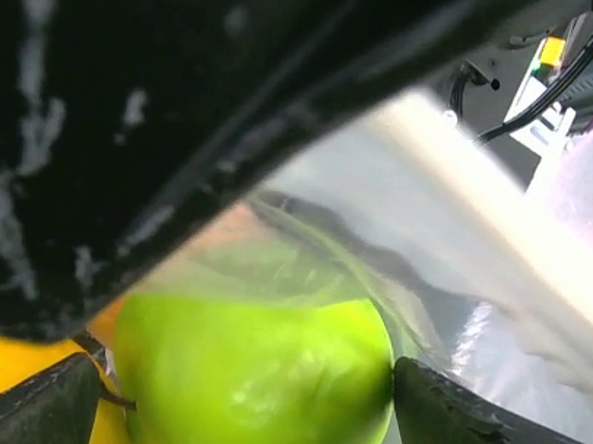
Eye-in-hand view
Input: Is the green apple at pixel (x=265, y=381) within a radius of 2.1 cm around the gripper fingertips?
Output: yep
